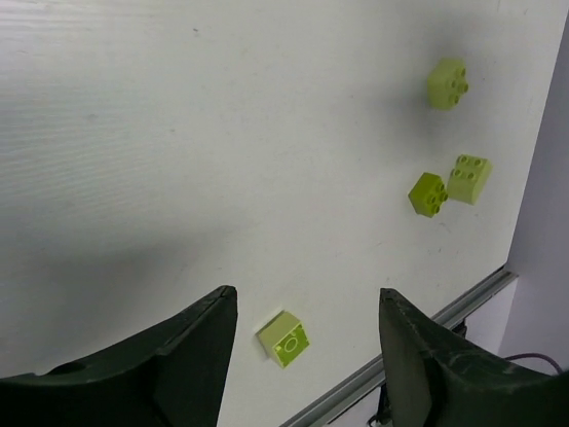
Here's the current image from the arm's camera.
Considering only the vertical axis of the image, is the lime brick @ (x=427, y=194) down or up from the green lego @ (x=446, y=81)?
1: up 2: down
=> 2
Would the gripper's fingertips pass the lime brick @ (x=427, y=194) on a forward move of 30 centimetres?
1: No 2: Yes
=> 2
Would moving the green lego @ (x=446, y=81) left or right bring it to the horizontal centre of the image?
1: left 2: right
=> 1
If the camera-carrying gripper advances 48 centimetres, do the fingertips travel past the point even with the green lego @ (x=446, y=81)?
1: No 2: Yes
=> 2
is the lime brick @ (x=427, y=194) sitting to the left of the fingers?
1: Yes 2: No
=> 2
